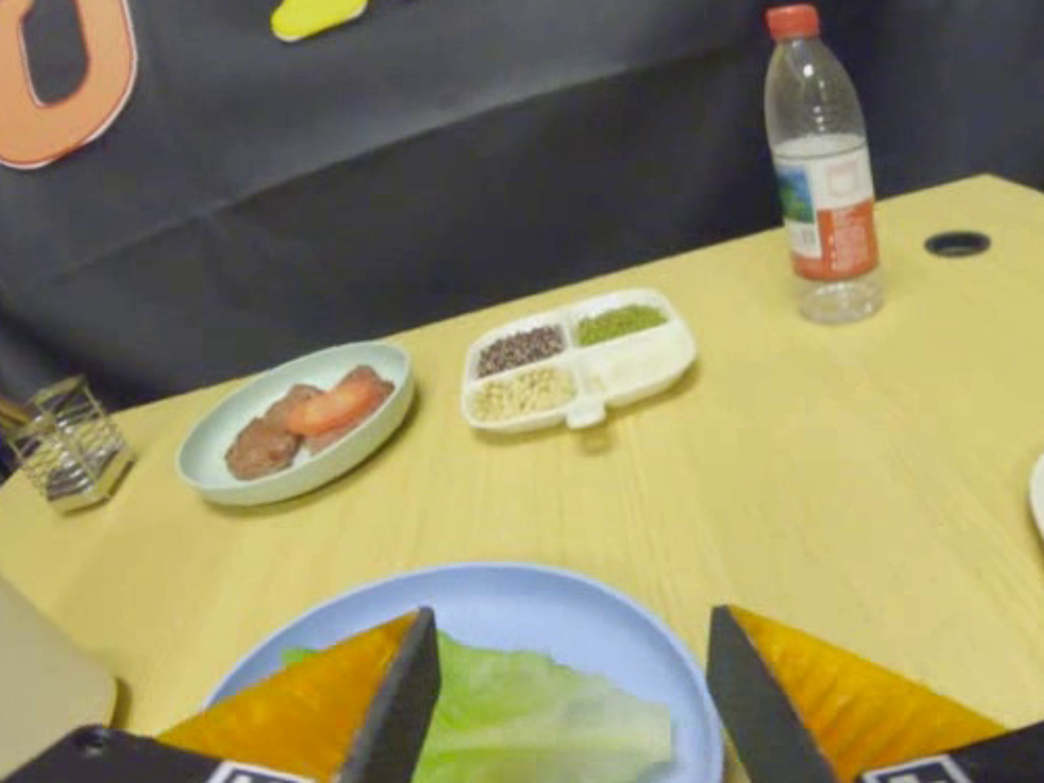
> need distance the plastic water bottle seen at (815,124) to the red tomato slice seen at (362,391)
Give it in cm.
Roughly 38.2 cm
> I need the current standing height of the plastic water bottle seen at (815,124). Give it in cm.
Roughly 22.6 cm
